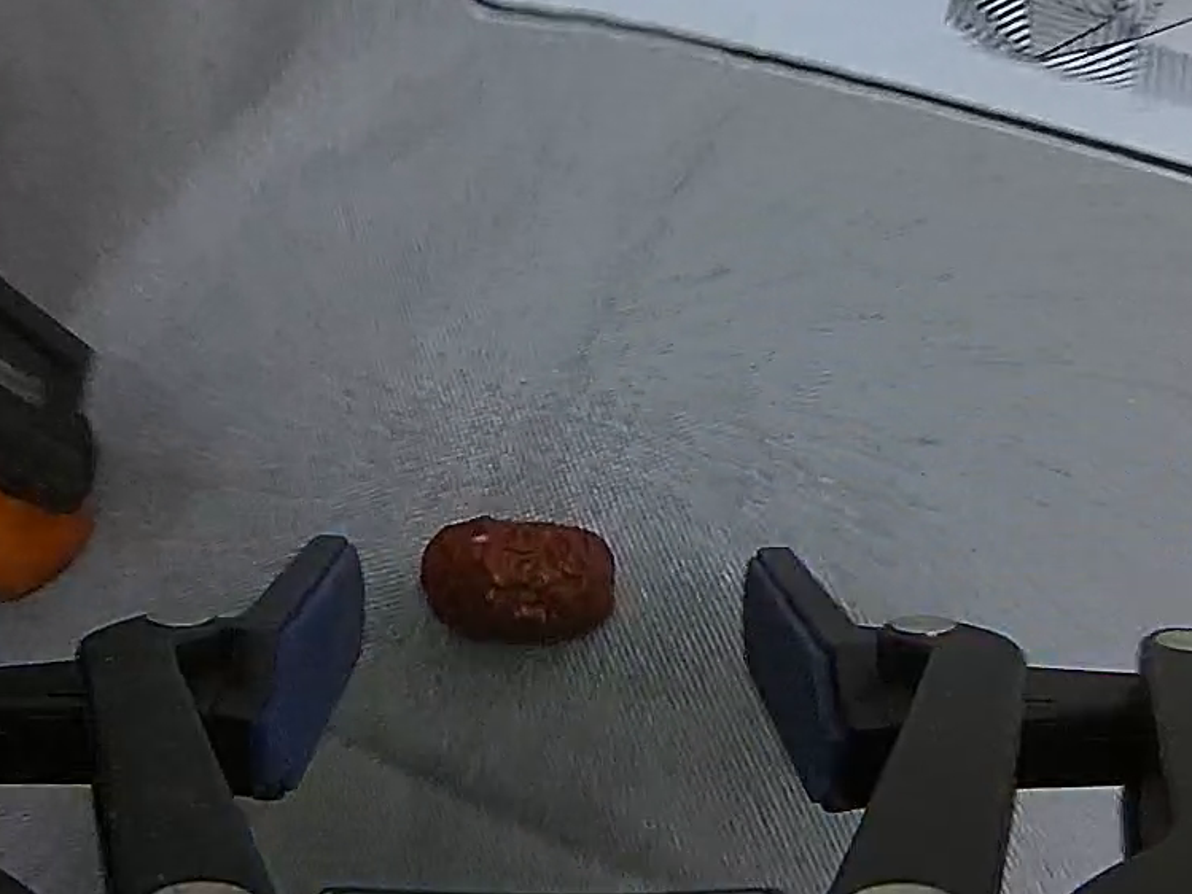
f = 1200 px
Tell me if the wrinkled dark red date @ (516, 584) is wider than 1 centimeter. yes
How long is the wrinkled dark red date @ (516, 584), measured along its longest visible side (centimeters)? I make the wrinkled dark red date @ (516, 584) about 3 centimeters.
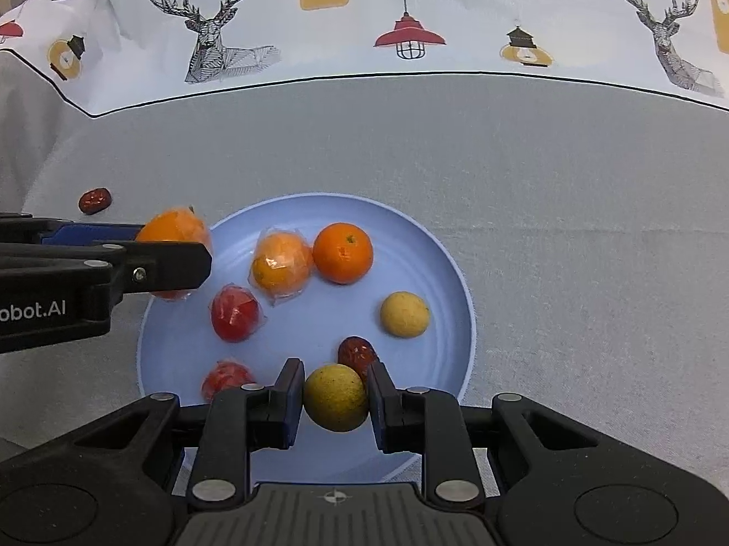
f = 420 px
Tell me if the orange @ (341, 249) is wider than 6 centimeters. no
